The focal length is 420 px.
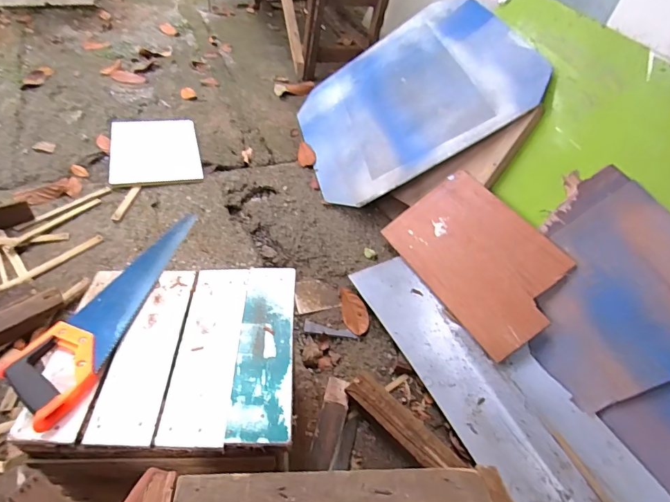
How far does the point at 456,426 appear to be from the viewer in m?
0.923

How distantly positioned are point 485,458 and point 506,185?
2.446 feet

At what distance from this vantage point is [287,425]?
51.4cm

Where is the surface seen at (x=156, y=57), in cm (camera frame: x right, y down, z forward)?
(-89.6, -96.2, 207.7)

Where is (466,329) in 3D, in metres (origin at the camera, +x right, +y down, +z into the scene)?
(0.334, 0.204, 1.092)

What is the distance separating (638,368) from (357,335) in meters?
0.607

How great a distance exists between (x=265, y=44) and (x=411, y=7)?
2.587 ft

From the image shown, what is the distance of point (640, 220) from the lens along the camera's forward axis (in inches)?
38.06

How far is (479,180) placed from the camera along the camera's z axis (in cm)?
124.7

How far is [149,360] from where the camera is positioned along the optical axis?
1.896ft

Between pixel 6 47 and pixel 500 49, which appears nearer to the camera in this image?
pixel 500 49

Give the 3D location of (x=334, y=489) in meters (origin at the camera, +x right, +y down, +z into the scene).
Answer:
(-0.002, 0.240, 0.417)

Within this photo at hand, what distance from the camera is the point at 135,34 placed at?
2.303 meters

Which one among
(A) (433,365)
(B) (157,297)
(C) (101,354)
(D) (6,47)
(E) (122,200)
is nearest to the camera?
(C) (101,354)

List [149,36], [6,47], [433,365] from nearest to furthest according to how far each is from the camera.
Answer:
[433,365] → [6,47] → [149,36]

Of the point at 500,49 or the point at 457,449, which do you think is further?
the point at 500,49

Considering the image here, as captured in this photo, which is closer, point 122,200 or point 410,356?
point 410,356

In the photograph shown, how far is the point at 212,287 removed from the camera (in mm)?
678

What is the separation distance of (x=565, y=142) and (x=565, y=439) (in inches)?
29.68

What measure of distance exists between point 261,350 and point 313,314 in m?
0.545

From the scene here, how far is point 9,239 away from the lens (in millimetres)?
1129

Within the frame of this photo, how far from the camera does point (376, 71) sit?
1664 millimetres

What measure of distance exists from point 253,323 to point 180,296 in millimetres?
137
